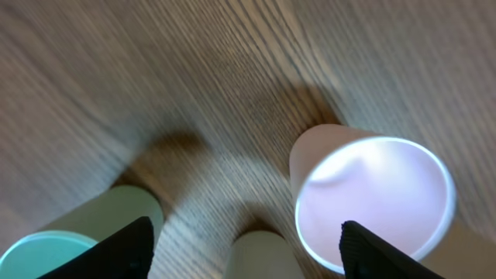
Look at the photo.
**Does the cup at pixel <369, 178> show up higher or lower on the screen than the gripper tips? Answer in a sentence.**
The cup at pixel <369, 178> is higher in the photo.

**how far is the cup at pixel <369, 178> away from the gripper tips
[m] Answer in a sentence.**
The gap from the gripper tips to the cup at pixel <369, 178> is around 0.13 meters.

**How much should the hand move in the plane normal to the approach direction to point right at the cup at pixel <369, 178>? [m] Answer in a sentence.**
The alignment correction needed for the cup at pixel <369, 178> in the end effector's frame is 0.09 meters right and 0.03 meters down.

